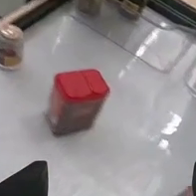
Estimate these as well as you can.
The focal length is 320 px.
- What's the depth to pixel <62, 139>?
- Estimated at 0.444 m.
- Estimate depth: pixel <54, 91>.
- It's 0.411 m away.
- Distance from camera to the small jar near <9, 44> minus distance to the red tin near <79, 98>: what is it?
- 0.071 m, approximately.
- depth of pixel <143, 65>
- The camera is 0.594 m from pixel <143, 65>.
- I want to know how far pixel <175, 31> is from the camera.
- Its depth is about 0.692 m.
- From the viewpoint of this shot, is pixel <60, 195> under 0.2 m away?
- no
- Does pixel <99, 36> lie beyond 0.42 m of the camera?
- yes
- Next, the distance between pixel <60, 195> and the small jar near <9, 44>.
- Around 0.225 m, point to point.
